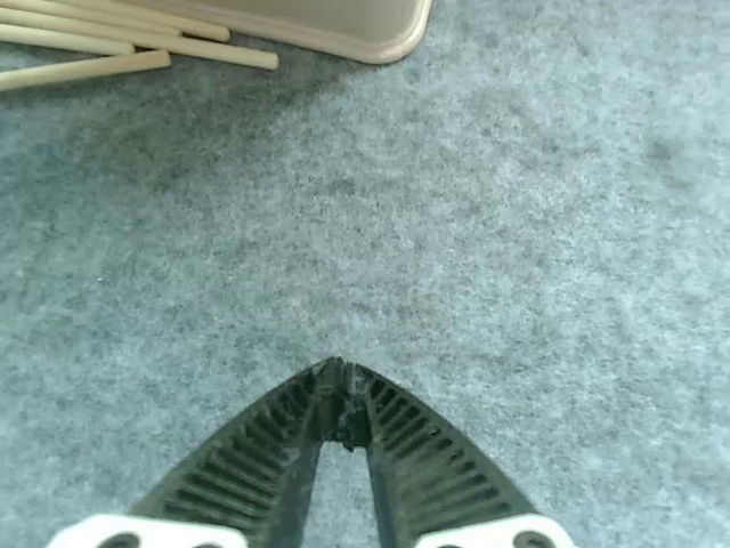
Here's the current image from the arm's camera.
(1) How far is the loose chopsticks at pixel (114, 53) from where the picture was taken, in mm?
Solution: 181
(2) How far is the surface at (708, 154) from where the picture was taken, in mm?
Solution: 180
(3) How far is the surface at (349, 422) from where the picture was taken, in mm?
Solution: 116
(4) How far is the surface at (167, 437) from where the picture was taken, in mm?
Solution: 145
